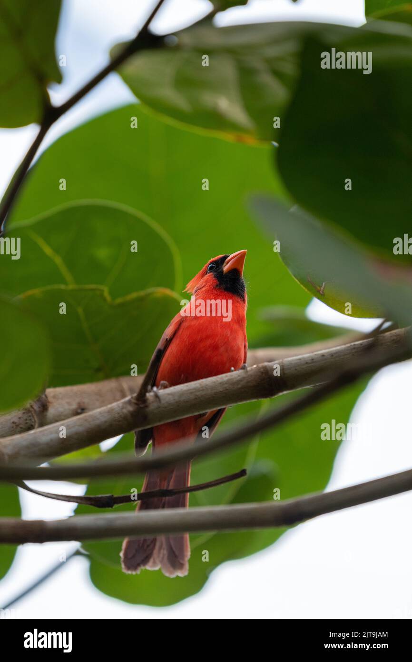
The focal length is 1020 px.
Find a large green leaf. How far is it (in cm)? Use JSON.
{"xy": [170, 193], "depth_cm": 75.5}
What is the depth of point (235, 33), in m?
0.532
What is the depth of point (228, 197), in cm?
75.6
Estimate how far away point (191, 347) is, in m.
0.852
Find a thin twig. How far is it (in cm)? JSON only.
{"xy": [132, 496], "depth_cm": 54.1}
